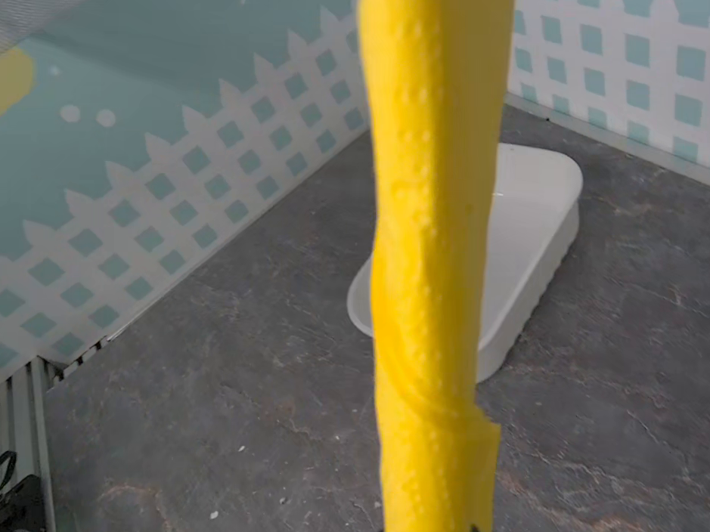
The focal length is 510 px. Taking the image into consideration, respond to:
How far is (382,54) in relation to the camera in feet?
0.154

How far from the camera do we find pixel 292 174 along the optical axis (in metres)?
0.867

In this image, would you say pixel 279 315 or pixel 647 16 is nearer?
pixel 647 16

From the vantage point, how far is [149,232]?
801 millimetres

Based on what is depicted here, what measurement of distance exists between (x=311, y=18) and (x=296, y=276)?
37.5 centimetres

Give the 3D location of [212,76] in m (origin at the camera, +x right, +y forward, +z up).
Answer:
(-0.192, 0.750, 0.247)

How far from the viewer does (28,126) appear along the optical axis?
681 mm

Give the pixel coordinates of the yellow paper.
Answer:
[432, 234]

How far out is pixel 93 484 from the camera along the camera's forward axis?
59.1cm

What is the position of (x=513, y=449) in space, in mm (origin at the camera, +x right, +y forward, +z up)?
(130, 398, -141)

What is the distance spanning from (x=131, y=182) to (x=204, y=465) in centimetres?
40.2

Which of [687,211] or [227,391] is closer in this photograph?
[687,211]

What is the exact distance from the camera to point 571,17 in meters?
0.546

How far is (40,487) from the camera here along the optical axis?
0.623 metres

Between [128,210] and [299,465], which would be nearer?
[299,465]

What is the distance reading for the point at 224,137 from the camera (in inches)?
31.14

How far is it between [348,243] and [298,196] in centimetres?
15.1

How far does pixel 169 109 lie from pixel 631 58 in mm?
591
